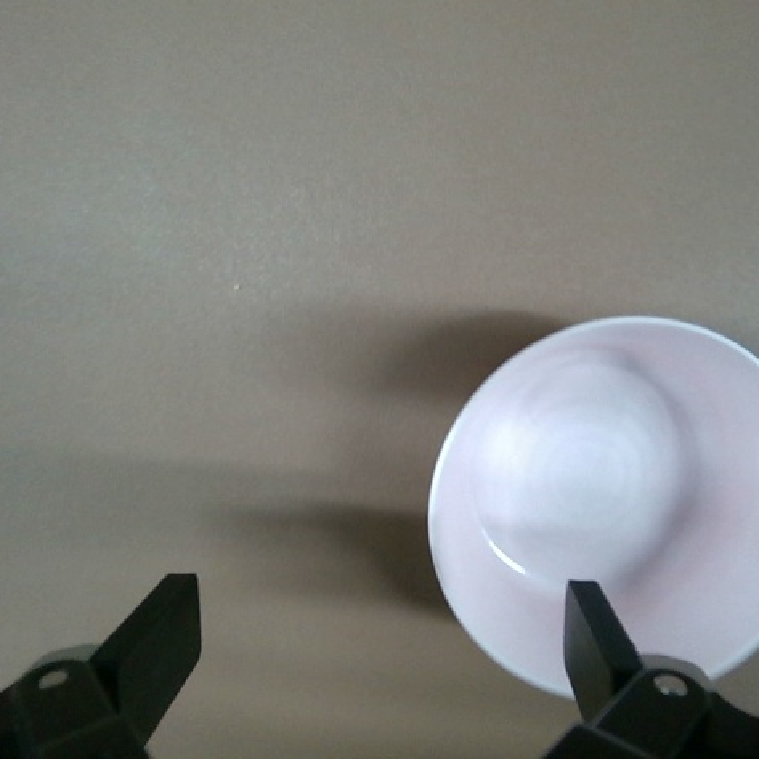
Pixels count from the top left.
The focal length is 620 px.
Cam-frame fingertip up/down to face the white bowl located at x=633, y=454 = Up
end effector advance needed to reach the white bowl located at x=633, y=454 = 6.2 centimetres
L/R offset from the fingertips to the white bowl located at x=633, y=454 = 8.6 centimetres right
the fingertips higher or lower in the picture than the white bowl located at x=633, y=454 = Lower
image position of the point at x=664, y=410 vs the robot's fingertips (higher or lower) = Higher
